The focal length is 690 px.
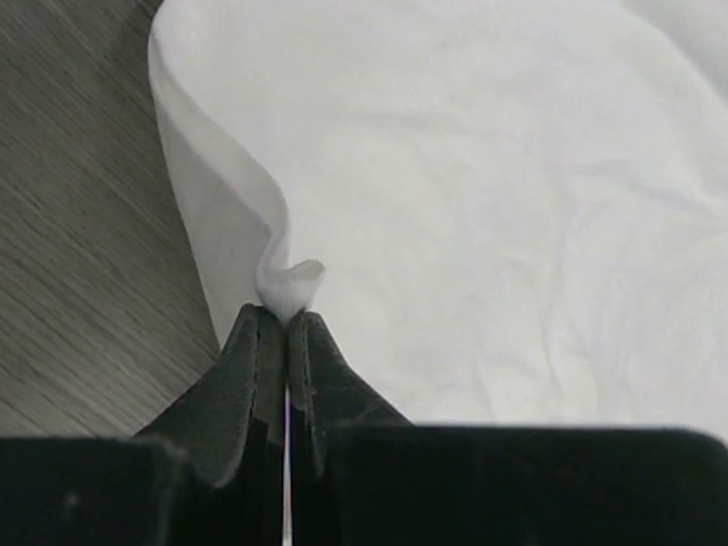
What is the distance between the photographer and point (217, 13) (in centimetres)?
25.1

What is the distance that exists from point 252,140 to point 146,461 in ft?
0.796

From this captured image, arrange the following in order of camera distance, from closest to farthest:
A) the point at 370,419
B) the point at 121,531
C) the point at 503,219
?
1. the point at 121,531
2. the point at 370,419
3. the point at 503,219

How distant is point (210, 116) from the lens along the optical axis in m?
0.254

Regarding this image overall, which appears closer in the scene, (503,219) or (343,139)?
(343,139)

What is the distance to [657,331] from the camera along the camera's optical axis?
0.409 meters

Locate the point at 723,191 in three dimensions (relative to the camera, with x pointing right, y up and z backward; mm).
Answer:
(205, 47, -410)

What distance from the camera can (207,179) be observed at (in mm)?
252

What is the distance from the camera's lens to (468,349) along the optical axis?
33.7 cm

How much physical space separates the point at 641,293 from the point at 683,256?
40 mm

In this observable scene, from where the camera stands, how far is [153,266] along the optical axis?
0.825ft

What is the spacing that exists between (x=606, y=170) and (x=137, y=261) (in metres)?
0.251

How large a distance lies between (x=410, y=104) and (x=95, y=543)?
0.287 m

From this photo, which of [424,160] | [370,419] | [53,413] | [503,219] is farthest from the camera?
[503,219]

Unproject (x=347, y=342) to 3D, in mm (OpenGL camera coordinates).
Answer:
(-8, -30, -300)

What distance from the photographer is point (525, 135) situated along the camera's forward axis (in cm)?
34.0

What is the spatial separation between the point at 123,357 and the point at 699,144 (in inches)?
12.79

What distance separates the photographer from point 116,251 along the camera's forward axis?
0.243 meters

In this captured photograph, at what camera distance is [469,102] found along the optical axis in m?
0.319

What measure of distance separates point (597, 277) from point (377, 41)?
179mm

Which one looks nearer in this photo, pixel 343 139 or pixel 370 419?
pixel 370 419

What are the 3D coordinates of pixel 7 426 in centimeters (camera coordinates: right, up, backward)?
(-12.4, -5.4, -23.1)

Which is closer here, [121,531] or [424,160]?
[121,531]
